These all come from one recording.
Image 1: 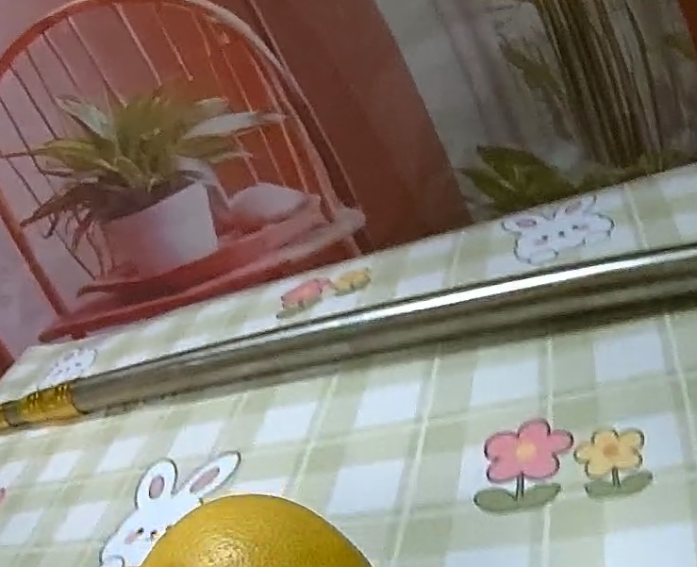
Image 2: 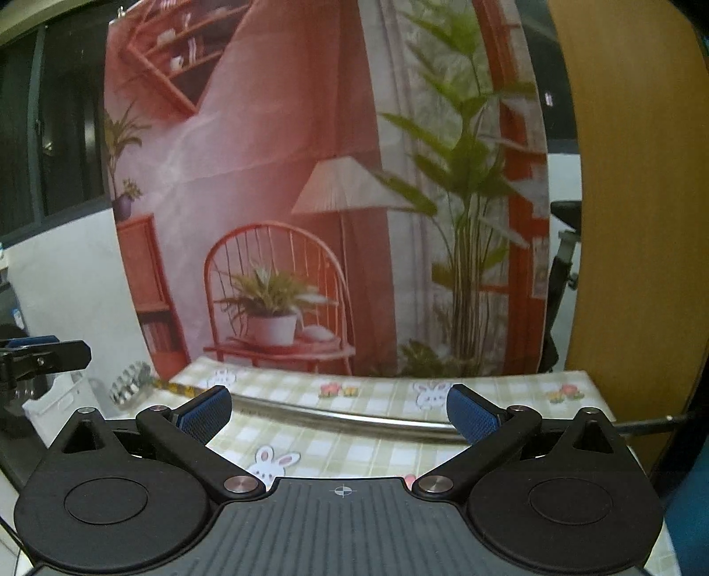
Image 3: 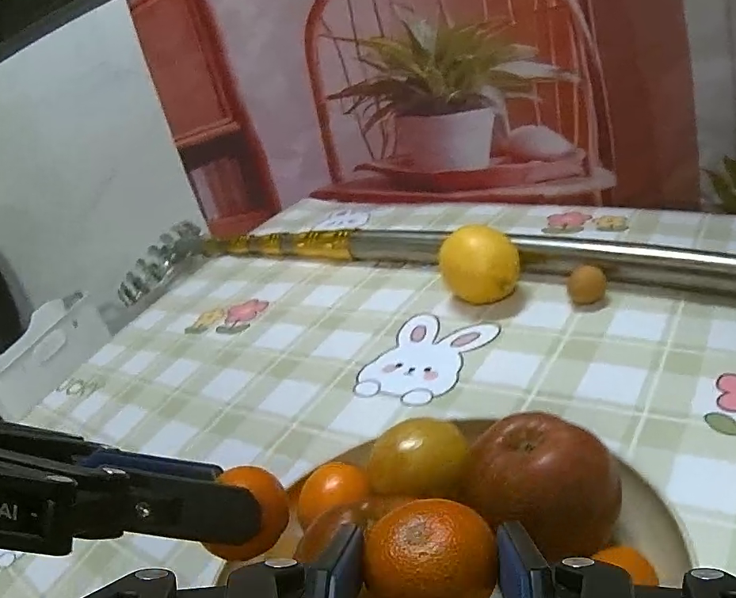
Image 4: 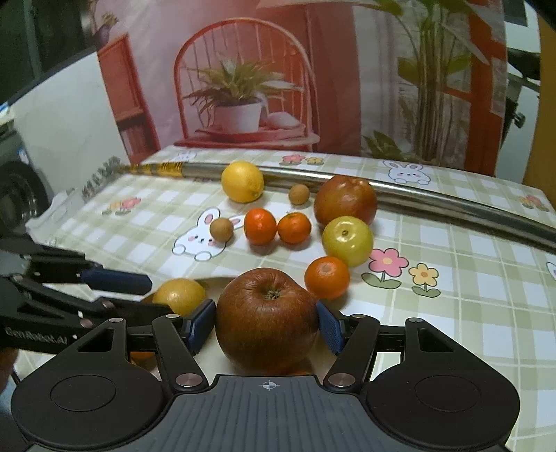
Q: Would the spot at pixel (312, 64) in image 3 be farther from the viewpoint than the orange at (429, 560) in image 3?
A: Yes
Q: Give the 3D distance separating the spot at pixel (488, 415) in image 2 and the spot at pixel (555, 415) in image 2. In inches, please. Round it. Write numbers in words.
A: Nineteen inches
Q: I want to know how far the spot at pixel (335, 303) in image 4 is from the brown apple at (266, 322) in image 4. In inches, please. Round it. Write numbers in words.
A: Four inches
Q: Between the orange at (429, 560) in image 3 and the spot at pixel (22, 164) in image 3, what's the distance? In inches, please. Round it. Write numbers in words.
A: Sixty-four inches
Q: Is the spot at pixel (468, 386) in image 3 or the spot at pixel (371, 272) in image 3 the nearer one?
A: The spot at pixel (468, 386) in image 3
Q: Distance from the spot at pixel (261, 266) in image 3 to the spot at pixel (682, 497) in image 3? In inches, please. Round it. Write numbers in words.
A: Nineteen inches
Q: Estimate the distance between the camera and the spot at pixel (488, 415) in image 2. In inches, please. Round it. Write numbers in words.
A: Four inches
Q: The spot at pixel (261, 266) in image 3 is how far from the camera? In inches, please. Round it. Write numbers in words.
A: Twenty-four inches
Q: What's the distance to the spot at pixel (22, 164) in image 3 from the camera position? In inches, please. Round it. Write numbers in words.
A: Fifty-four inches
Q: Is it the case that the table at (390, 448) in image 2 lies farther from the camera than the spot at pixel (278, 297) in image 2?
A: No
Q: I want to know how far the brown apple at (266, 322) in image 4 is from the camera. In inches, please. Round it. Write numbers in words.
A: Five inches
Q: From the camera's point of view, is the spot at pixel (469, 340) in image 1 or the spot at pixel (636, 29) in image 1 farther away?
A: The spot at pixel (636, 29) in image 1
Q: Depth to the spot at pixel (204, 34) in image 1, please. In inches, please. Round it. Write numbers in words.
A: Twenty-seven inches
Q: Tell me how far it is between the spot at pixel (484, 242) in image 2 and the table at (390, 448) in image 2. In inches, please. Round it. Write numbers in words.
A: Nineteen inches
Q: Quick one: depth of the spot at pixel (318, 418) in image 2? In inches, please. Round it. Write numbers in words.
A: Twenty-one inches
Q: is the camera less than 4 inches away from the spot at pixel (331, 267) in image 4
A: No
